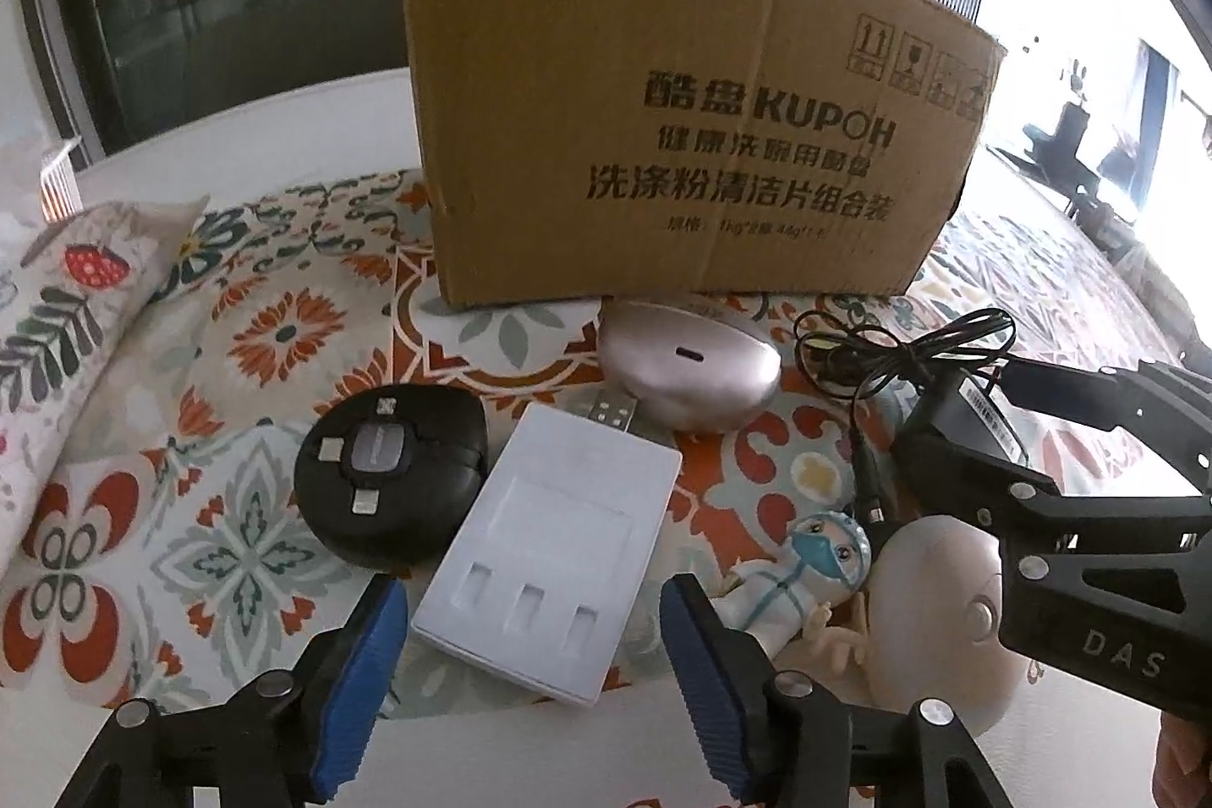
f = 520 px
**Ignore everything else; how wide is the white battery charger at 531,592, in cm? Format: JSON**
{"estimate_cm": 5}

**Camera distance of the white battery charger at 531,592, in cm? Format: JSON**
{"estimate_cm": 12}

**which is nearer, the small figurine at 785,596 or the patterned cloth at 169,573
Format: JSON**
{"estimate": "small figurine"}

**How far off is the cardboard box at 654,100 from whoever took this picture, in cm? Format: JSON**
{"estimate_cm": 13}

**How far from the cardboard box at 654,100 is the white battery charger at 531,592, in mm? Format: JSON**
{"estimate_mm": 144}

